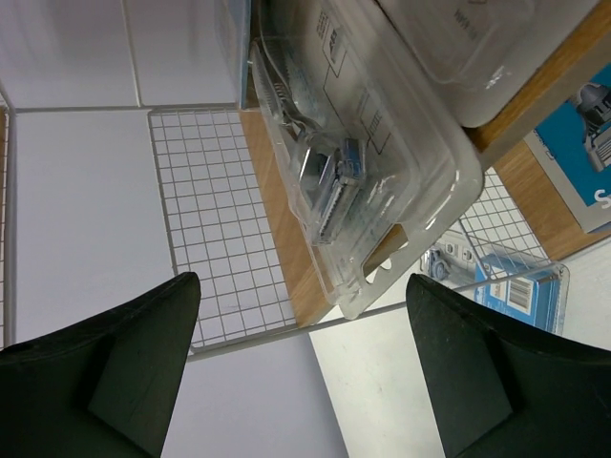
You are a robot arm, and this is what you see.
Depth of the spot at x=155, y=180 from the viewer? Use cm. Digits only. 26.8
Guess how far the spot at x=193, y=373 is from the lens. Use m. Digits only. 0.909
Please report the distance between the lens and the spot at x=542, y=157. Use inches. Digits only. 10.8
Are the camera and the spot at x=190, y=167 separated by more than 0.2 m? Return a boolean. True
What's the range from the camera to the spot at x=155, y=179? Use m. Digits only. 0.268
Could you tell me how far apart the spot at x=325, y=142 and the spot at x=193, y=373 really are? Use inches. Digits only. 35.9
